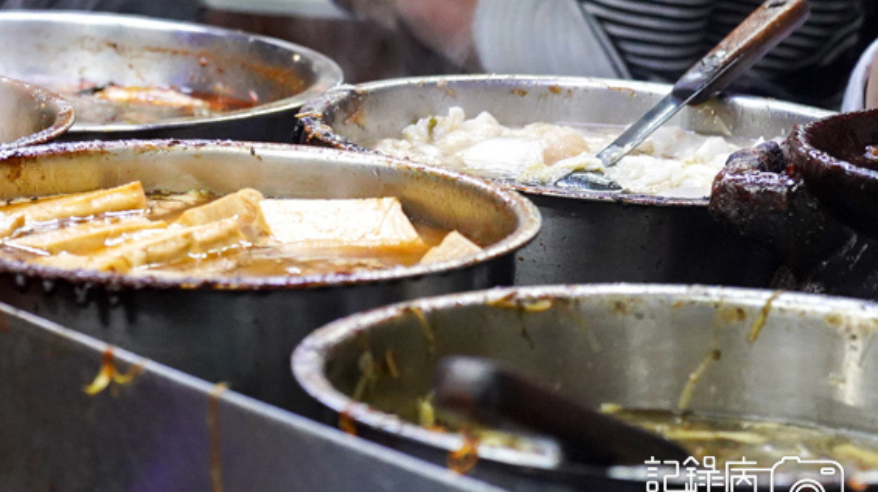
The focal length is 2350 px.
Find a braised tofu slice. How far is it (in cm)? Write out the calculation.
Location: (341, 222)
Edges: (263, 214), (418, 233)
Size in pixels = sqrt((418 - 263)^2 + (233 - 214)^2) = 156 px
True size ≈ 7.4 cm
Depth = focal length * true size / size in pixels = 2350 * 7.4 / 156 = 111.5 cm
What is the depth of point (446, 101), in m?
1.363
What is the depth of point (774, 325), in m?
0.985
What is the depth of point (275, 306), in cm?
98.4
